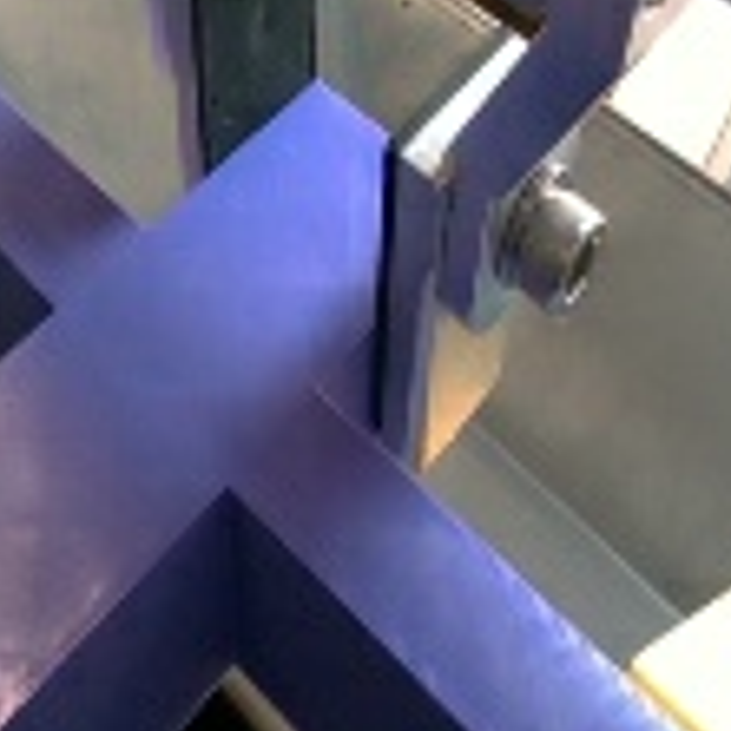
Euclidean distance pixel (701,62) to pixel (431,115) (mm) ... 542
pixel (75,352) camera range (mm) ... 120
nearest pick (pixel (497,227), pixel (701,62)) ... pixel (497,227)
farther from camera (pixel (714,714) vs pixel (214,477)) ... pixel (714,714)
direct distance pixel (214,477)–pixel (490,306) (mm) ... 37
spatial distance pixel (714,714) to pixel (497,227) (mm) ... 167
distance from camera to pixel (490,306) (mm) ... 125
